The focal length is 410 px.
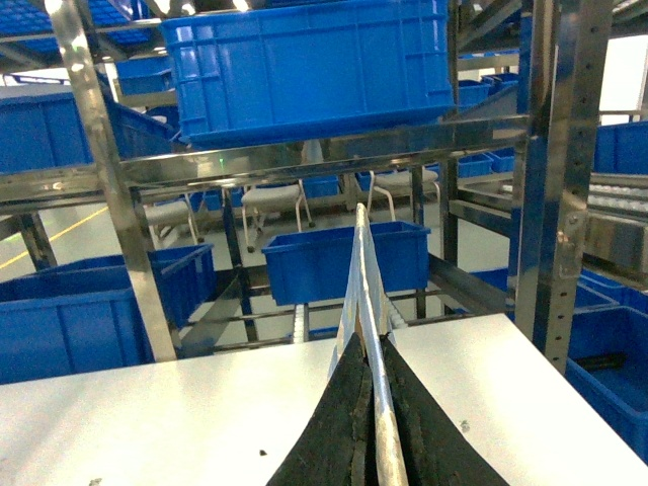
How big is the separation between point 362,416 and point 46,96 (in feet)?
3.357

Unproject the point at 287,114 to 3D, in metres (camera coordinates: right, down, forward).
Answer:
(-0.066, -0.199, 0.589)

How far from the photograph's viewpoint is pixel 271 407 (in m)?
0.582

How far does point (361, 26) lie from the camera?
1.891 feet

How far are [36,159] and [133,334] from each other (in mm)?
443

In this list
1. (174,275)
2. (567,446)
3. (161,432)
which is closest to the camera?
(567,446)

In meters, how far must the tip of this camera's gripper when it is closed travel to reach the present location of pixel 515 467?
0.455

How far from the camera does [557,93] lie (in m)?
0.609

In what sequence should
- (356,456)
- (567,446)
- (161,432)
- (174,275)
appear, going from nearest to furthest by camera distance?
(356,456)
(567,446)
(161,432)
(174,275)

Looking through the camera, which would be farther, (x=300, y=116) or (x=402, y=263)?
(x=402, y=263)

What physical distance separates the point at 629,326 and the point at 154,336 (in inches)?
49.55

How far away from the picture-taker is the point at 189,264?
3.785ft

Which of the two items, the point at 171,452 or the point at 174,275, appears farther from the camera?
the point at 174,275

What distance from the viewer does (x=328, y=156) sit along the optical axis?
1.985 feet

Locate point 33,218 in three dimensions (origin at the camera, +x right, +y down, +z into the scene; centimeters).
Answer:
(-98.7, -11.3, 133.7)

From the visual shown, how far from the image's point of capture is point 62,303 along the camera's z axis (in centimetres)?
74.3

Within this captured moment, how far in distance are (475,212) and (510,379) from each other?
67.1 cm

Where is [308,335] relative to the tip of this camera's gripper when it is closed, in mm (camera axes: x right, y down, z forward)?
(-63, 167, 824)

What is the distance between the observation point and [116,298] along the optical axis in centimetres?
74.3

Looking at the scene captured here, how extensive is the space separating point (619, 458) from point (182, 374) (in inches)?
23.94

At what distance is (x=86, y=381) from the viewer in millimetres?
682

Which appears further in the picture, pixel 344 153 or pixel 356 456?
pixel 344 153

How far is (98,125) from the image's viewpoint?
573 mm

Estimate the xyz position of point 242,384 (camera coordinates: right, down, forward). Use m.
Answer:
(-0.141, 0.207, 0.636)

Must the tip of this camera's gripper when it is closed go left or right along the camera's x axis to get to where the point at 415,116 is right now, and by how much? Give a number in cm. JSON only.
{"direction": "right", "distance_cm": 11.8}

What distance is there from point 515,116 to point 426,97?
0.142 meters

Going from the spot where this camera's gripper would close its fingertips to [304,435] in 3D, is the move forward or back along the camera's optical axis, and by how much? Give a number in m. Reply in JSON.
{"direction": "back", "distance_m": 0.034}
